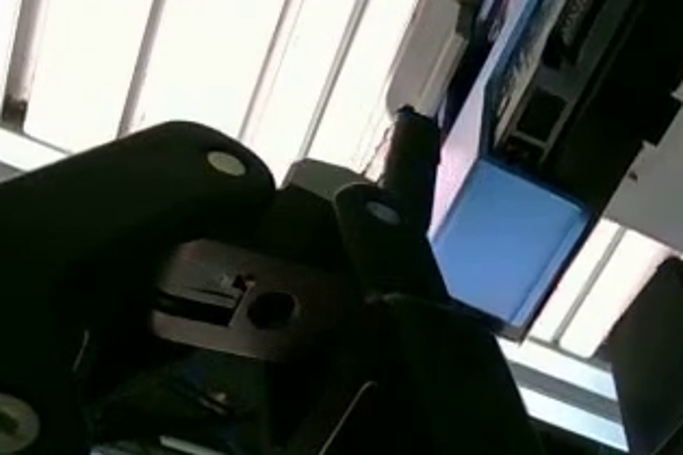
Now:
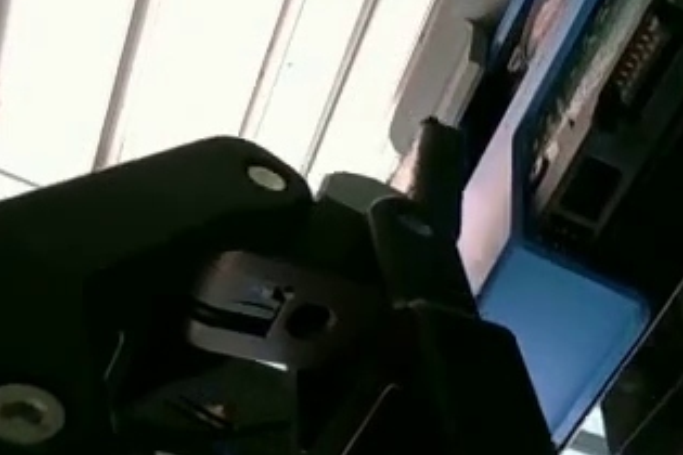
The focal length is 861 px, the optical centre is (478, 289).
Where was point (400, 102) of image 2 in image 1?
[394, 76]
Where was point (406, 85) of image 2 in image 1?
[400, 60]
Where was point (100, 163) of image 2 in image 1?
[123, 133]
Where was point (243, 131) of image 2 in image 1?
[253, 103]
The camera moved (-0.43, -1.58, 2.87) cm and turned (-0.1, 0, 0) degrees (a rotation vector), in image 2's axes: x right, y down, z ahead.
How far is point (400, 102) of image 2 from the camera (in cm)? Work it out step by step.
Same point in image 1: (394, 76)
Lens distortion: small
Corrected for the turn = (394, 76) rotated by (0.1, 0, 0) degrees = (394, 74)
Disparity in y = 74 - 102 = -28 px
Pixels from centre = 74 - 289 = -215 px
Depth = (focal length * move down - pixels from centre * move ahead) / disparity = (861 * (-1.58) - (-215) * 2.87) / (-28) = (-1360.38 - (-617.05)) / (-28) = -743.33 / (-28) = 26.5 cm
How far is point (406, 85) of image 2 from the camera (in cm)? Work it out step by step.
Same point in image 1: (400, 60)
Lens distortion: small
Corrected for the turn = (400, 60) rotated by (0.1, 0, 0) degrees = (400, 58)
Disparity in y = 58 - 85 = -27 px
Pixels from centre = 58 - 289 = -231 px
Depth = (focal length * move down - pixels from centre * move ahead) / disparity = (861 * (-1.58) - (-231) * 2.87) / (-27) = (-1360.38 - (-662.97)) / (-27) = -697.41 / (-27) = 25.8 cm
